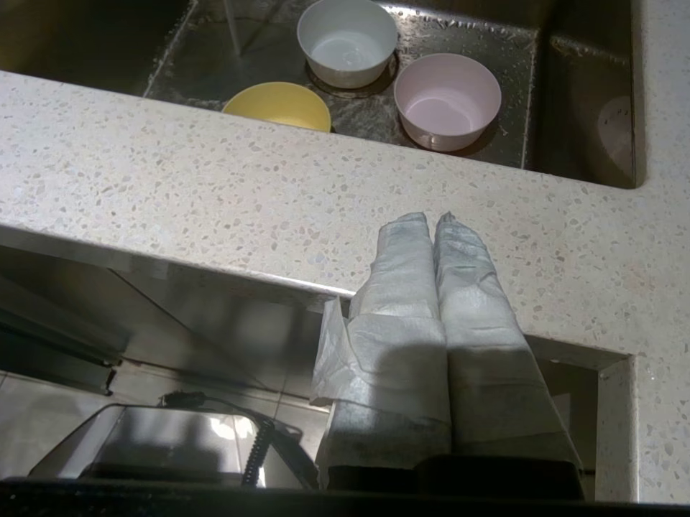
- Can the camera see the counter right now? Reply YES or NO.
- YES.
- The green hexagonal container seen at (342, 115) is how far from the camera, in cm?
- The camera can't see the green hexagonal container from here.
